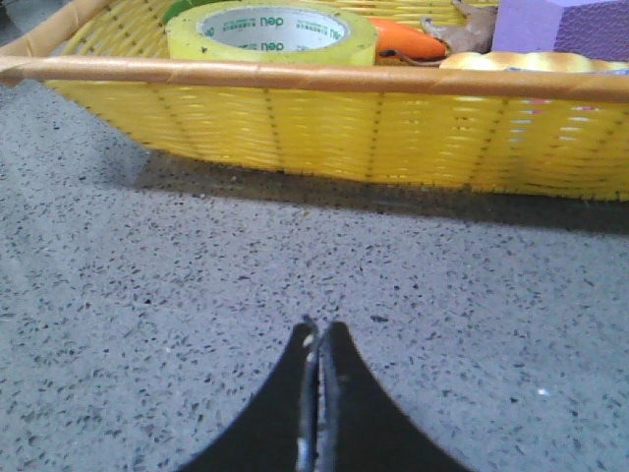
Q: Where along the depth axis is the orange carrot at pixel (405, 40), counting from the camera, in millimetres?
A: Approximately 345 mm.
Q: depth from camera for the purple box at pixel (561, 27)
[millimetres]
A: About 278 mm from the camera.
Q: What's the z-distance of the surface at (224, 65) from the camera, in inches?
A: Roughly 7.3 in from the viewpoint.
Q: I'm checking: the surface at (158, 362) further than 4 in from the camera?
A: Yep
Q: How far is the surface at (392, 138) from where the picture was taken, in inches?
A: It's about 8.1 in away.
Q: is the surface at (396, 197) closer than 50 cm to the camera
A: Yep
